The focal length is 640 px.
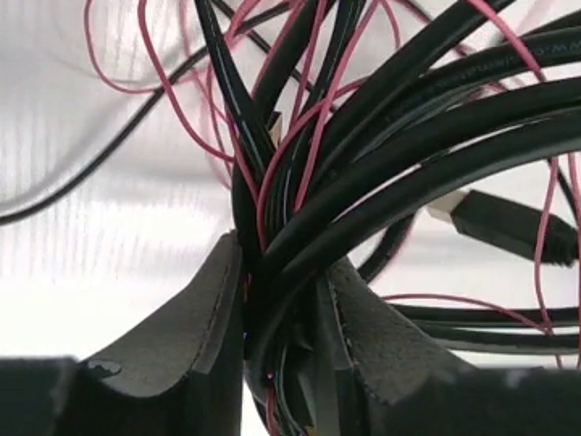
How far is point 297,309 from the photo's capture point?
0.421 feet

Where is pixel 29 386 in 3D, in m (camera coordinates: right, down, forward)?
(-0.014, 0.009, 0.033)

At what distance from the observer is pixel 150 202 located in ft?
0.774

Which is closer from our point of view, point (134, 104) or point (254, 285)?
point (254, 285)

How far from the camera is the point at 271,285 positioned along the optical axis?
4.93 inches

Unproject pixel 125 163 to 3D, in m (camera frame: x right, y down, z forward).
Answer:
(-0.059, -0.019, 0.225)

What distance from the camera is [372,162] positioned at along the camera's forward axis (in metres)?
0.111

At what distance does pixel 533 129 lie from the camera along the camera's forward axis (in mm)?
100

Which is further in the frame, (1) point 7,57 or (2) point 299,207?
(1) point 7,57

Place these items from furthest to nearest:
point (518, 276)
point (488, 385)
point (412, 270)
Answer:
point (518, 276) → point (412, 270) → point (488, 385)

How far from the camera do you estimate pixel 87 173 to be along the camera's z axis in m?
0.220

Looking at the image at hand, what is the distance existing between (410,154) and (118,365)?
0.060 meters

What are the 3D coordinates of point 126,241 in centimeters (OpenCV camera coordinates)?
(-6.1, 0.9, 23.8)

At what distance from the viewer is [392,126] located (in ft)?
0.390

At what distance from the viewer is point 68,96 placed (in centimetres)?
20.7

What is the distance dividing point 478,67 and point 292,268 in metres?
0.050

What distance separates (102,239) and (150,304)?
0.036 meters

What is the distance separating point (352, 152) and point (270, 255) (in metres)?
0.026

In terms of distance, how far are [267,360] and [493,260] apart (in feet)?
0.785

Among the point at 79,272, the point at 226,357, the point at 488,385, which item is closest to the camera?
the point at 488,385

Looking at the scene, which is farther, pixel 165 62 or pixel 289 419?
pixel 165 62

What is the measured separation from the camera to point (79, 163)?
8.56 inches

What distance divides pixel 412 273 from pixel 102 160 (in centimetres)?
16.8
